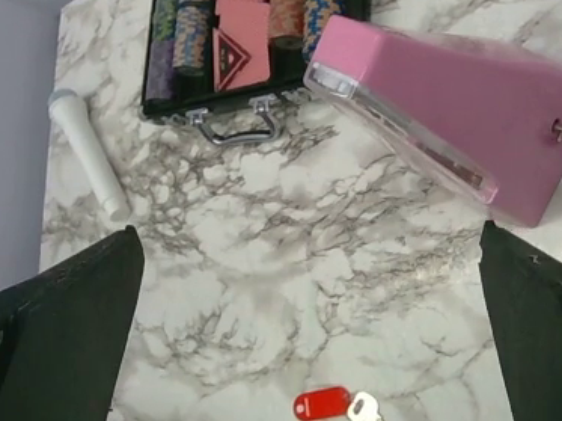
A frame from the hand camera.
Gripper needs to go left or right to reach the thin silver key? Right.
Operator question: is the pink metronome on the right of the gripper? Yes.
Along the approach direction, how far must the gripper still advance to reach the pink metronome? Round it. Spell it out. Fourteen centimetres.
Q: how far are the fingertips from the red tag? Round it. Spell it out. Thirty-seven centimetres.
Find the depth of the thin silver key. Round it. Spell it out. Forty-six centimetres.
